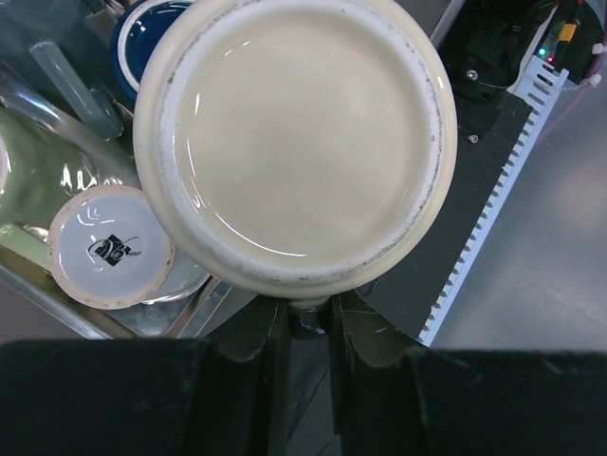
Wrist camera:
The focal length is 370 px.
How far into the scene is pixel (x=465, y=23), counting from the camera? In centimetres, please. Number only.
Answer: 32.2
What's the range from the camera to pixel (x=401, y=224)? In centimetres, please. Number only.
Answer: 9.8
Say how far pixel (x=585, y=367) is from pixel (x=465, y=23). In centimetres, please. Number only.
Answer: 36.6
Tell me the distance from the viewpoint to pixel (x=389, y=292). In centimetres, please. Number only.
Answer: 30.8
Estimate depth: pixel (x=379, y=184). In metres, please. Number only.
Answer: 0.098
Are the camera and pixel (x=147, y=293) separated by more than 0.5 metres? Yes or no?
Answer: no
